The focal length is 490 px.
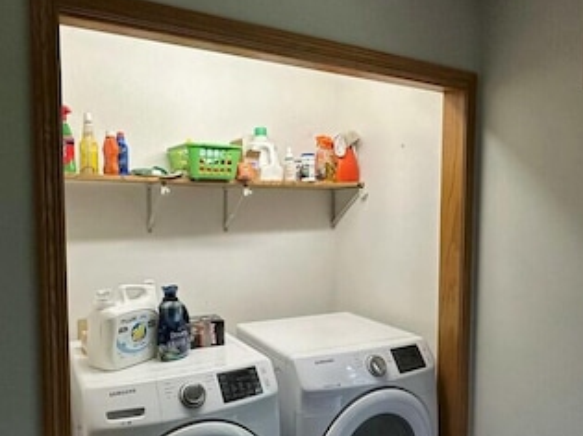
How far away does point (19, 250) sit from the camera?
3.88 ft

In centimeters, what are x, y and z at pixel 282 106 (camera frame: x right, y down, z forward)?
(-5, -59, 268)

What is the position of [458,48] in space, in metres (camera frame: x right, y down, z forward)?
(0.64, -0.65, 1.96)

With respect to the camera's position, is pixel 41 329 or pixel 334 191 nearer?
pixel 41 329

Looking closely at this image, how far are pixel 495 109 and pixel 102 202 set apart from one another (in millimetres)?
1689

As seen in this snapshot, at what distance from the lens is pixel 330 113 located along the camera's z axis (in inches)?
111

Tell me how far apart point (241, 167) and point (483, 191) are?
41.1 inches

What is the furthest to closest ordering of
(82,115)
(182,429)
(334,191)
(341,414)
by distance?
(334,191)
(82,115)
(341,414)
(182,429)

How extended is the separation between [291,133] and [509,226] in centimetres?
127

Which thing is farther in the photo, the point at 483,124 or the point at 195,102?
the point at 195,102

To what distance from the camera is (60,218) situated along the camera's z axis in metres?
1.23

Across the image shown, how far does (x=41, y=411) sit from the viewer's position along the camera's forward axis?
1211 mm

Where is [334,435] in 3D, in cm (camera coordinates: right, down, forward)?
(15, 78, 173)

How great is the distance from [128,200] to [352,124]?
122 cm

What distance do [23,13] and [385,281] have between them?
1833 mm

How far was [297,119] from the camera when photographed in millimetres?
2727

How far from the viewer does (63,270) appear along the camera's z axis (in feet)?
4.02

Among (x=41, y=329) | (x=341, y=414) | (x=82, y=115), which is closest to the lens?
(x=41, y=329)

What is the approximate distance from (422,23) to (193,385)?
1.51m

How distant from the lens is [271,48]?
1.52 meters

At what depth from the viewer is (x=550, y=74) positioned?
176 cm

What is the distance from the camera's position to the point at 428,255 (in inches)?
85.0

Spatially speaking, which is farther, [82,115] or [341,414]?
[82,115]
